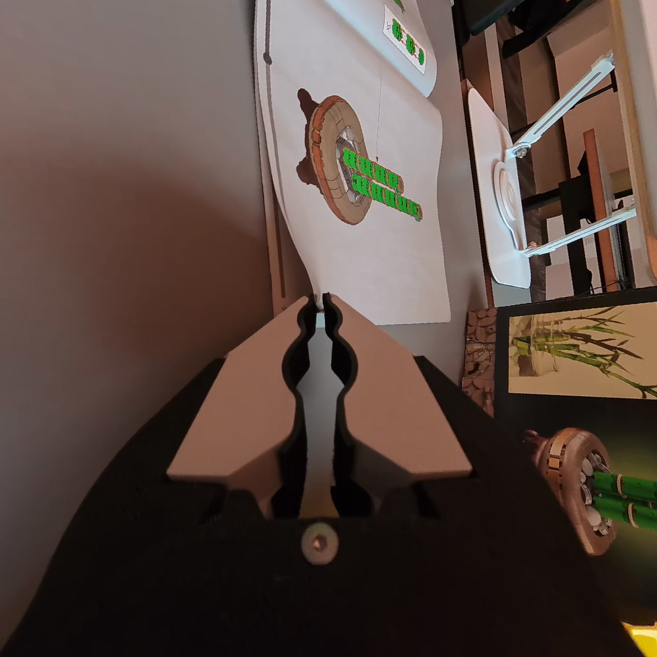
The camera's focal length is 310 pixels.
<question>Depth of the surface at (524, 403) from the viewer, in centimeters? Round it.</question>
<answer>Close to 23 centimeters.</answer>
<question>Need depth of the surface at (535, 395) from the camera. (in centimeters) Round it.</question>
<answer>Its depth is about 23 centimeters.</answer>
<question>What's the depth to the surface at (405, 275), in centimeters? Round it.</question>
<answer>That's 22 centimeters.</answer>
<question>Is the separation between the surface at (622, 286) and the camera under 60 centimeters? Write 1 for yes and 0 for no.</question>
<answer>0</answer>
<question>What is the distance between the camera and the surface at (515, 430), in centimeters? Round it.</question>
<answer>The surface at (515, 430) sits about 23 centimeters away.</answer>
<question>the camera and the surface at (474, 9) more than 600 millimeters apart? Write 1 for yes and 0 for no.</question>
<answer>0</answer>
